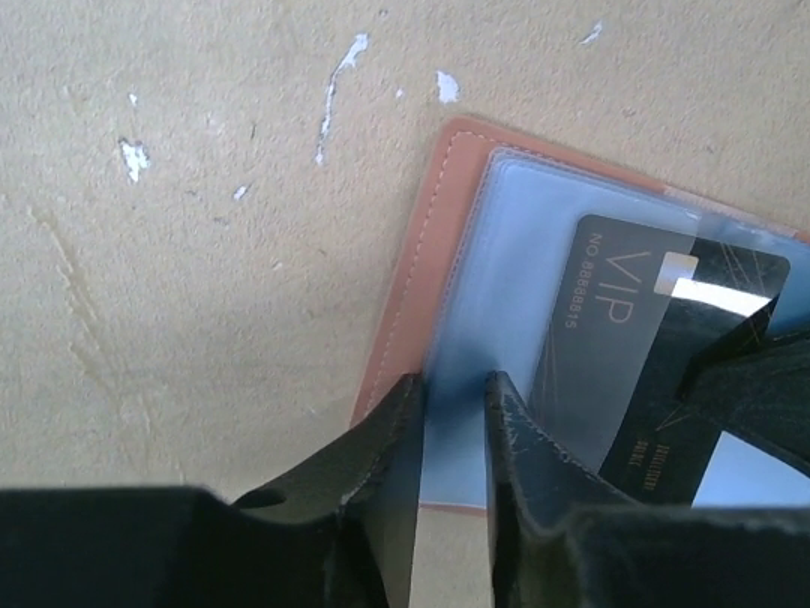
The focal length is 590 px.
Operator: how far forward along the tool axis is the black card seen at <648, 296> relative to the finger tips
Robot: 0.018 m
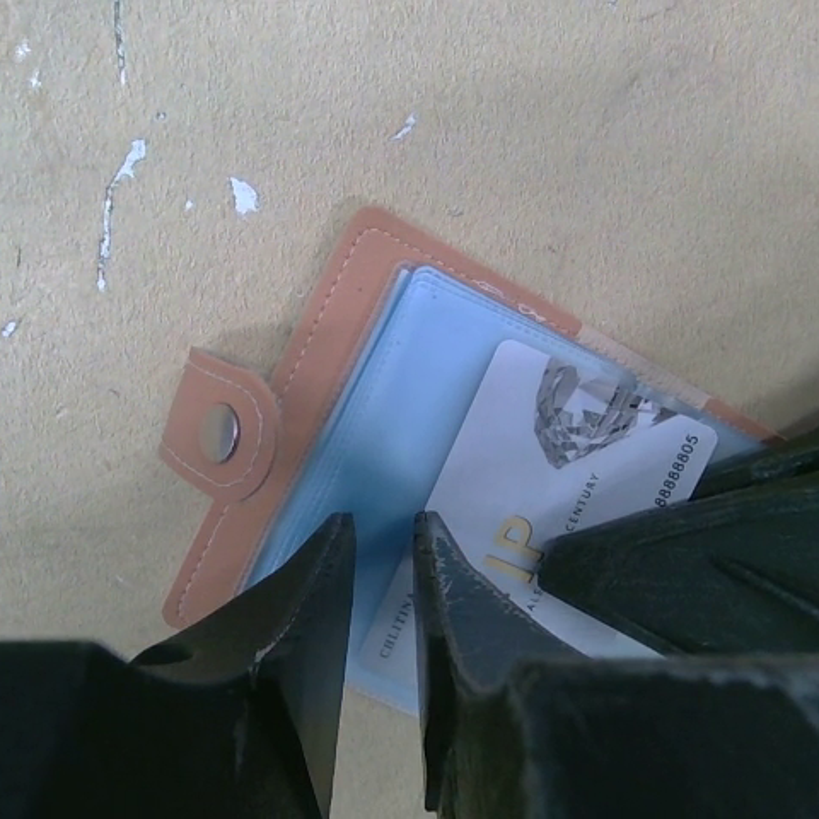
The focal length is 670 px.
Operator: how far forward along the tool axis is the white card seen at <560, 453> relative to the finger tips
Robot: 0.014 m
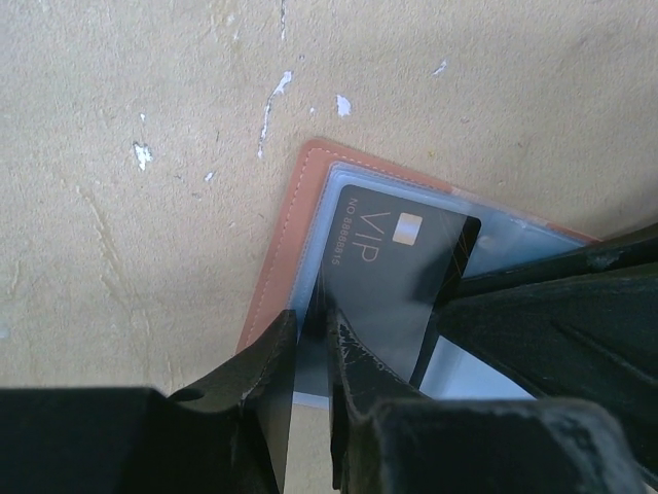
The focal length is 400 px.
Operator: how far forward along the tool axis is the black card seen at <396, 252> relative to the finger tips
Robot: 0.019 m
